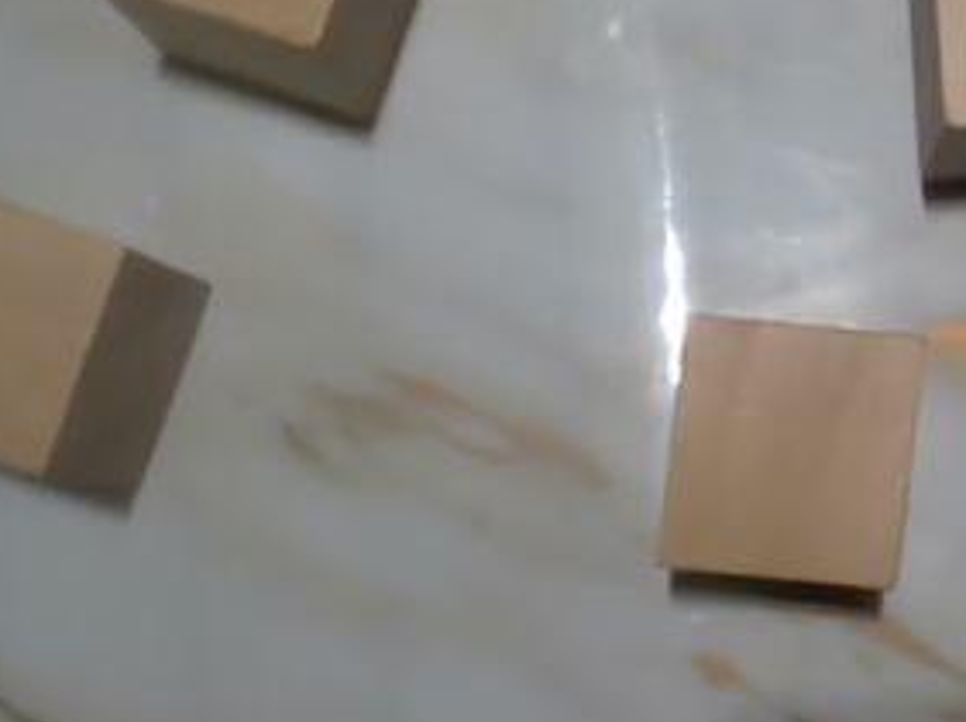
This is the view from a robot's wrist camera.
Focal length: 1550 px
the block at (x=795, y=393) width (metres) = 0.046
